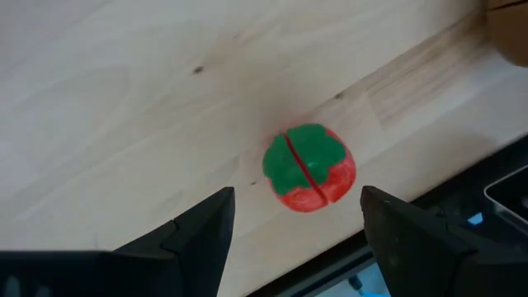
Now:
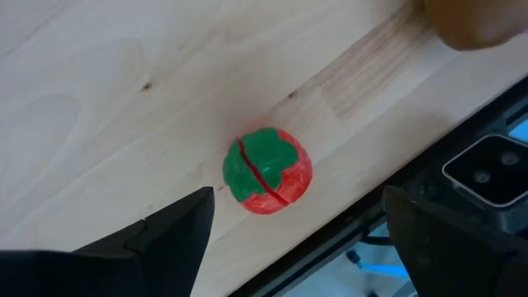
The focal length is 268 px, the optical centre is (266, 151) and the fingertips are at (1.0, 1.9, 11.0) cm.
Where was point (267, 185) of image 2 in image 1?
[313, 179]
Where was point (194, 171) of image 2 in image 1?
[230, 162]
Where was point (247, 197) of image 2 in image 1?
[289, 190]
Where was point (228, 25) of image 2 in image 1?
[284, 20]
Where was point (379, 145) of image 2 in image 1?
[419, 158]
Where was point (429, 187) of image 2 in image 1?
[467, 209]
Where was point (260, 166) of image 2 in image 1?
[306, 160]
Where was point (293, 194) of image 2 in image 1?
[336, 193]
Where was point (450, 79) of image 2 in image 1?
[500, 99]
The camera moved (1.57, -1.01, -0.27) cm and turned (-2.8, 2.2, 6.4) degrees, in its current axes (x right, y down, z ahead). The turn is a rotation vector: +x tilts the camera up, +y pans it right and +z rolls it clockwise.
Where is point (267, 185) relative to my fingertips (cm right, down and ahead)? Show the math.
Same point in image 1: (313, 179)
Lens distortion: small
Without the rotation = (313, 179) rotated by (2.8, -2.2, -6.4) degrees = (304, 161)
Shift in x = 304 - 267 = 37 px
Pixels from centre = 304 - 266 = 38 px
Depth = (focal length * move right - pixels from centre * move ahead) / shift = (268 * 1.57 - 38 * (-0.27)) / 37 = (420.76 - (-10.26)) / 37 = 431.02 / 37 = 11.6 cm
Right of the camera = (x - centre x) * depth / focal length = (267 - 266) * 11.6 / 268 = 0.0 cm
Down from the camera = (y - centre y) * depth / focal length = (185 - 151) * 11.6 / 268 = 1.5 cm
Offset = (right, down, depth) - fingertips = (0.0, 1.5, 11.6) - (1.0, 1.9, 11.0) = (-1.0, -0.4, 0.6) cm
Between the fingers? maybe
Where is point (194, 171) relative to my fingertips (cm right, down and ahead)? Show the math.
Same point in image 1: (230, 162)
Lens distortion: small
Without the rotation = (230, 162) rotated by (2.8, -2.2, -6.4) degrees = (220, 153)
Shift in x = 220 - 194 = 26 px
Pixels from centre = 220 - 266 = -46 px
Depth = (focal length * move right - pixels from centre * move ahead) / shift = (268 * 1.57 - (-46) * (-0.27)) / 26 = (420.76 - 12.42) / 26 = 408.34 / 26 = 15.7 cm
Right of the camera = (x - centre x) * depth / focal length = (194 - 266) * 15.7 / 268 = -4.2 cm
Down from the camera = (y - centre y) * depth / focal length = (171 - 151) * 15.7 / 268 = 1.2 cm
Offset = (right, down, depth) - fingertips = (-4.2, 1.2, 15.7) - (1.0, 1.9, 11.0) = (-5.2, -0.7, 4.7) cm
Between the fingers? no
